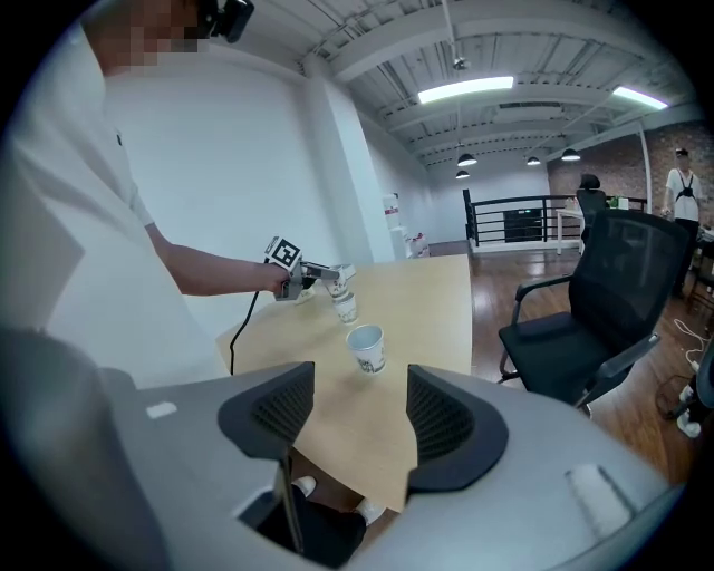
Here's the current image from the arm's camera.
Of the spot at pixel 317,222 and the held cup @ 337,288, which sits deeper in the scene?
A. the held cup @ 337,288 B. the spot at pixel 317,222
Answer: B
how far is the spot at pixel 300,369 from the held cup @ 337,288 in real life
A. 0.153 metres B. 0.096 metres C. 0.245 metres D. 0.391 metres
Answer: D
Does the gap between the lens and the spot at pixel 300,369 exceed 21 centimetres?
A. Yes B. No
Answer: B
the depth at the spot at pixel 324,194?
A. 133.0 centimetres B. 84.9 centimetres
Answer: A
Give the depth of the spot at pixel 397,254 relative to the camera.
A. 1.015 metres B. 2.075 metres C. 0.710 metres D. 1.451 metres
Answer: B
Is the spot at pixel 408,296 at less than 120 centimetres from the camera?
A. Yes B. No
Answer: A
